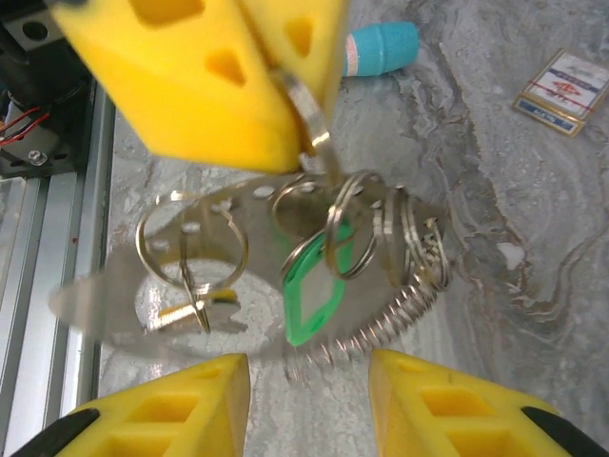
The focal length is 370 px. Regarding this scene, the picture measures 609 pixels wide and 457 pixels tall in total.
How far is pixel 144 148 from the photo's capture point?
0.326 meters

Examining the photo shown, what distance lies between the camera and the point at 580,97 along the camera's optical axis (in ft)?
1.062

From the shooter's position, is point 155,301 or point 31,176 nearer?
point 155,301

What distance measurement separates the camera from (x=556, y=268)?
0.864ft

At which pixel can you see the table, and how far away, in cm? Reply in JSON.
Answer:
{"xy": [541, 248], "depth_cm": 27.1}

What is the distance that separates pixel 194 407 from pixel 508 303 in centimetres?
24.4

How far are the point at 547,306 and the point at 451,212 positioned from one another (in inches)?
3.57

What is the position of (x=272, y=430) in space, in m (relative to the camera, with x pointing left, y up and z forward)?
(0.019, -0.117, 0.214)

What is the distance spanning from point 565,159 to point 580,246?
8.4 cm

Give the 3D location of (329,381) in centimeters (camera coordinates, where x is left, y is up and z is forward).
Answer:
(-1.5, -9.4, 22.8)

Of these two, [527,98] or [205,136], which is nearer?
[205,136]

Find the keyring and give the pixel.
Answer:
[407, 297]

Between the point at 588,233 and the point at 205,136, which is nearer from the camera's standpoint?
the point at 205,136

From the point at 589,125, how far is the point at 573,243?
0.133 m

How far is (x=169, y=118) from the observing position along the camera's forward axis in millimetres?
62

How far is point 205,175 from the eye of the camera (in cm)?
30.9

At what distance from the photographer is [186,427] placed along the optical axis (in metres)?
0.060

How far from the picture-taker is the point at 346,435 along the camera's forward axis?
21.3 centimetres

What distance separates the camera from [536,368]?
23.0cm

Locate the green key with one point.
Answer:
(312, 290)
